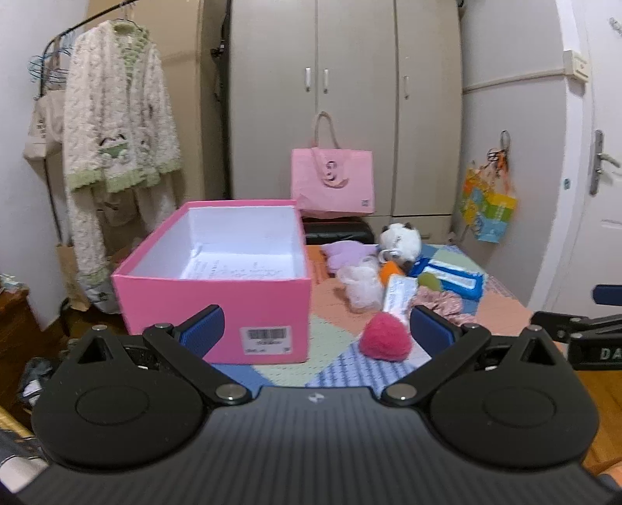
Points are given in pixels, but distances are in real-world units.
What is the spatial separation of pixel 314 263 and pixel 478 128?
1.07m

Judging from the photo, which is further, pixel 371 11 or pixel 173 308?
pixel 371 11

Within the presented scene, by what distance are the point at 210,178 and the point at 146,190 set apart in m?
0.32

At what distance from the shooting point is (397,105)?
43.93 inches

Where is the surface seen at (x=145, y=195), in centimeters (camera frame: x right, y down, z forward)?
(-72.8, -19.3, 110.2)

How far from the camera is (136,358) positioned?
0.07m

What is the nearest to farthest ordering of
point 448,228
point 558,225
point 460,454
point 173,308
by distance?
1. point 460,454
2. point 173,308
3. point 558,225
4. point 448,228

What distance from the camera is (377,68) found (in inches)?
41.23

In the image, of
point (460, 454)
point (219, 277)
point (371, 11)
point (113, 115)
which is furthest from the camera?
point (371, 11)

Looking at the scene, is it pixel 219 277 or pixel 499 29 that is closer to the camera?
pixel 219 277

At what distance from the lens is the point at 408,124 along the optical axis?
1.15 metres

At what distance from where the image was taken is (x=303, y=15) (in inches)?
36.54

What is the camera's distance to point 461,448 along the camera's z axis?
0.119ft

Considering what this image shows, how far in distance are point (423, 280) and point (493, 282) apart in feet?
0.60

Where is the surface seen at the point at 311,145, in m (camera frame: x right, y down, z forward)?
(-0.009, -0.384, 1.139)

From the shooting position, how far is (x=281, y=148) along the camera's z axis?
44.45 inches

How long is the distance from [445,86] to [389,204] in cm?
63.1

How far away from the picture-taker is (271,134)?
3.618ft

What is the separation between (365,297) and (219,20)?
1.51m

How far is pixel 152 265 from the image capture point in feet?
1.11

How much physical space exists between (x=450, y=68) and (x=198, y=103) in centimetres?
115.9

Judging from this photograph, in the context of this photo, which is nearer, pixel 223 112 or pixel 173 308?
pixel 173 308

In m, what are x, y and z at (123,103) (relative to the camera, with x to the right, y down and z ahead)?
(-0.658, -0.471, 0.763)
